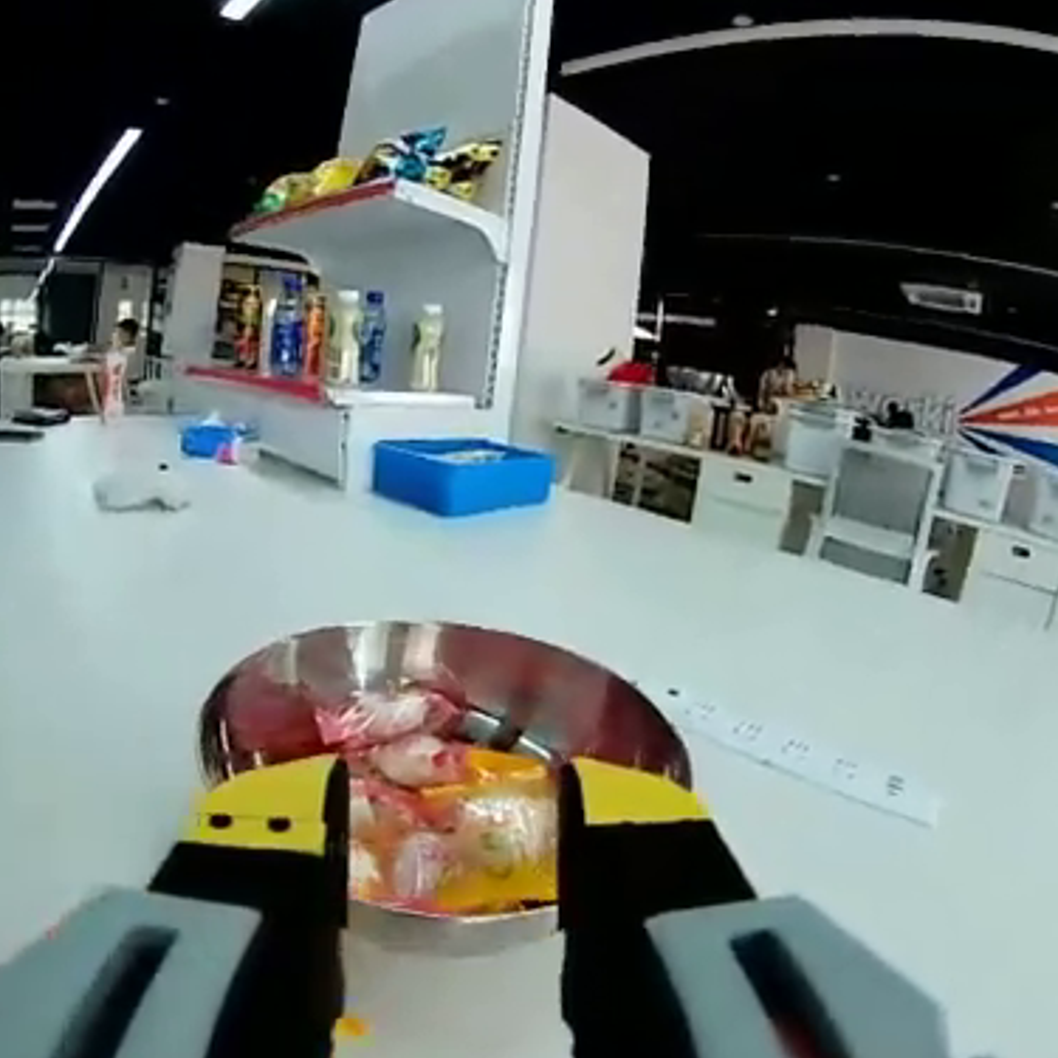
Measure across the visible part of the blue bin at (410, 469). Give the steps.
True size ≈ 30.8 cm
Edge pixels: (373, 476), (551, 476)
Apparent size = 551 - 373 = 178 px
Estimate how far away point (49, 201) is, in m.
4.979
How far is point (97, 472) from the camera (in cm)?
91.5
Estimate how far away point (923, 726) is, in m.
0.355
